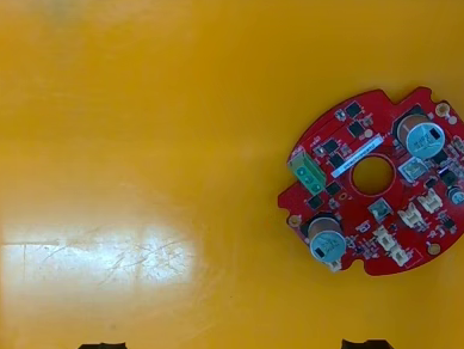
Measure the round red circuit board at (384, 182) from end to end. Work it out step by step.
Real size ≈ 8.8 cm
Endpoints: (307, 244), (461, 121)
Apparent size = √((461 - 307)² + (244 - 121)²) = 197 px
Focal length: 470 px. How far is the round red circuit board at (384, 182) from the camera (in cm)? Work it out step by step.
Distance = focal length · real size / apparent size = 470 · 8.8 / 197 = 21.0 cm
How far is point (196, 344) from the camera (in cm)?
26.1
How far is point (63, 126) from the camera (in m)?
0.206
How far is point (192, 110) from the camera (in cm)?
20.7
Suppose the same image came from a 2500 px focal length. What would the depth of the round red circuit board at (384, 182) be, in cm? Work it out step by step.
Distance = focal length · real size / apparent size = 2500 · 8.8 / 197 = 111.7 cm
